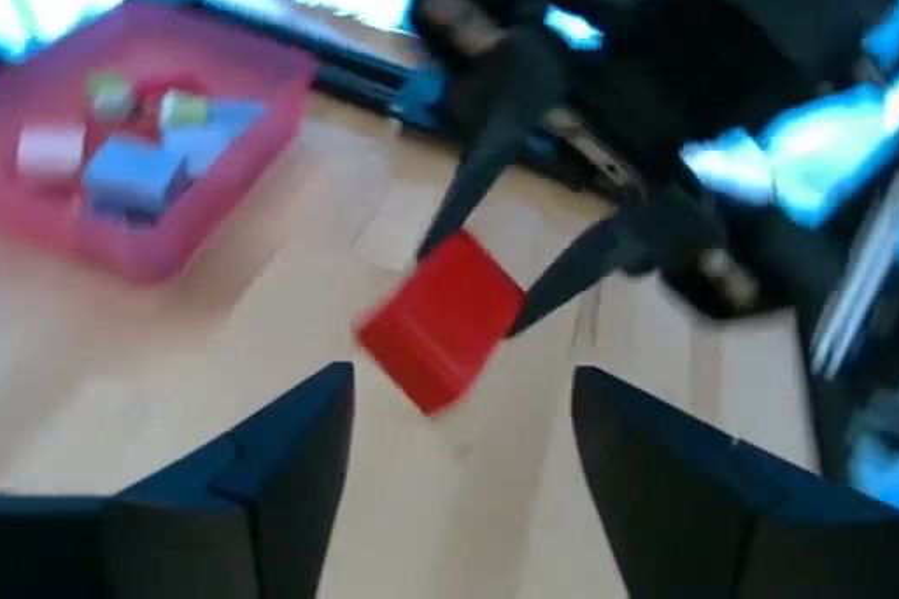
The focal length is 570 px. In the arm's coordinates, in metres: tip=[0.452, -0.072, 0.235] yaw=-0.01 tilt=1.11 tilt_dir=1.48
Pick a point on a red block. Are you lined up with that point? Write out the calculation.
Red block: at (437, 319)
Where the gripper would land, going straight down: below the image
Gap right in the image ≈ 0.003 m
Gap up in the image ≈ 0.041 m
Image right, in the arm's axes = (cos(yaw), sin(yaw)) = (cos(-0.01), sin(-0.01)) = (1.000, -0.010)
Image up, in the arm's axes = (-sin(yaw), cos(yaw)) = (0.010, 1.000)
Move = gap right × image right + gap up × image up = 0.003 × (1.000, -0.010) + 0.041 × (0.010, 1.000) = (0.003, 0.041) m
Goal = tip + move = (0.452, -0.072) + (0.003, 0.041) = (0.455, -0.031) m
Distance to move = √(0.003² + 0.041²) = 0.041 m
Lined up (within 0.02 m)? 0.041 ≥ 0.02, so no
